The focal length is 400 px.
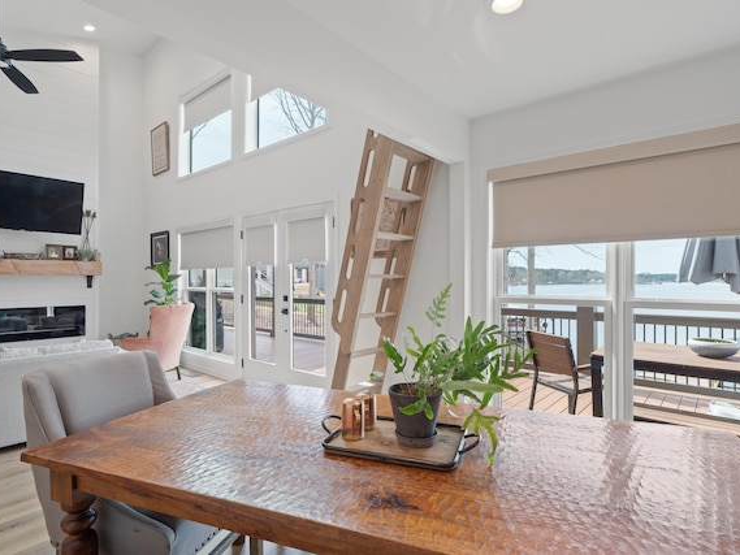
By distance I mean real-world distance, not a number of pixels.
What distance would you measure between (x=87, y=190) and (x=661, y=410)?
717 centimetres

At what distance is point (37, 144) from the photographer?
5.50m

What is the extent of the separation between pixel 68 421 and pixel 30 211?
534 cm

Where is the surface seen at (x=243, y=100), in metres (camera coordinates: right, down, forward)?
(-1.55, -2.19, 4.99)

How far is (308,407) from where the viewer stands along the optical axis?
1513mm

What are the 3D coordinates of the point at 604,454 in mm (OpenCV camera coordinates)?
(632, 477, 1062)

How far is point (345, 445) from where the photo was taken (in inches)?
44.7

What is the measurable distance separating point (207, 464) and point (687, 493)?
45.2 inches

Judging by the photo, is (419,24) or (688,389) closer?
(419,24)

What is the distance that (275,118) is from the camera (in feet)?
15.3

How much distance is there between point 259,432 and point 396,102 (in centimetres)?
192

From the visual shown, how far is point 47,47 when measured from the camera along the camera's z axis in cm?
564

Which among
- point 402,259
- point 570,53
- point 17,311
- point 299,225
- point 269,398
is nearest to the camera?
point 269,398

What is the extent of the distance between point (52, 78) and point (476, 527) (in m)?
7.39

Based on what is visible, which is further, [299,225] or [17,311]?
[17,311]

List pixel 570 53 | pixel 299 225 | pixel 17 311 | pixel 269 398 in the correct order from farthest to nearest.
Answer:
1. pixel 17 311
2. pixel 299 225
3. pixel 570 53
4. pixel 269 398

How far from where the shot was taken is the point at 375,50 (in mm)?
2115

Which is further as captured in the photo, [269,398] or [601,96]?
[601,96]

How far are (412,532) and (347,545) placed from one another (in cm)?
13

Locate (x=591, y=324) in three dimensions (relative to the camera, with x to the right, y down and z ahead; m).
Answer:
(1.50, 0.32, 2.66)

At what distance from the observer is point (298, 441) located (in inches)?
47.4

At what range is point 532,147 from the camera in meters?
2.74

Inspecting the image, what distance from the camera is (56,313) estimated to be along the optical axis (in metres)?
5.66
